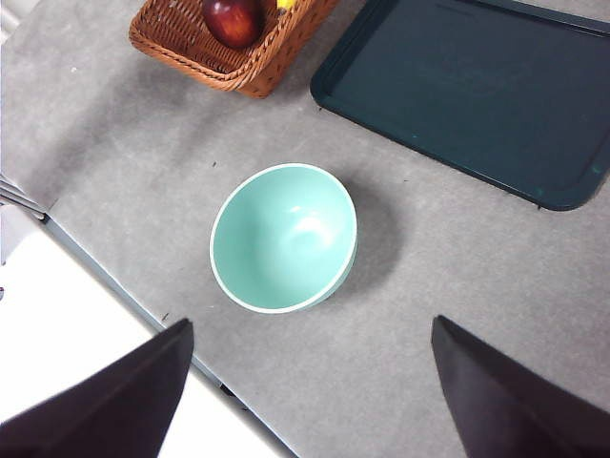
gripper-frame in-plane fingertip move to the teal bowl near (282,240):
1.1 inches left / 3.0 inches down
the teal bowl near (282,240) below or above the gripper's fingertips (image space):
above
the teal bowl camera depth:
14.8 inches
